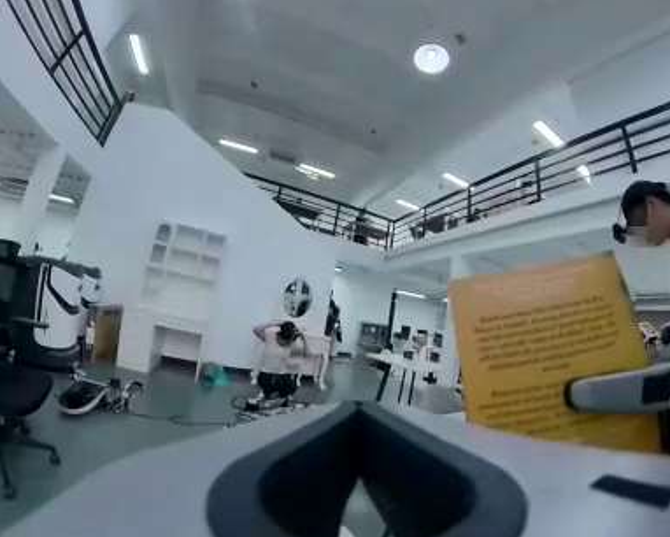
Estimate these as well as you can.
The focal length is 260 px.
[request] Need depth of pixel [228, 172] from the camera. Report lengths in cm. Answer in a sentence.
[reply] From where the picture was taken, pixel [228, 172] is about 366.8 cm away.
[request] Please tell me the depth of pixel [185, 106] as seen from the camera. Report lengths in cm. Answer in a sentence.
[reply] In this image, the depth of pixel [185, 106] is roughly 548.7 cm.
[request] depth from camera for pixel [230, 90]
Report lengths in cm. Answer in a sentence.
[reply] The estimated depth of pixel [230, 90] from the camera is 565.8 cm.
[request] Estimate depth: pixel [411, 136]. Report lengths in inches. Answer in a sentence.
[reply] The range from the camera to pixel [411, 136] is 238.5 in.
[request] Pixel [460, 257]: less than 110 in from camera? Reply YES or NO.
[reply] NO
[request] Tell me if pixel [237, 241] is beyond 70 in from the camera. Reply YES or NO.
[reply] YES
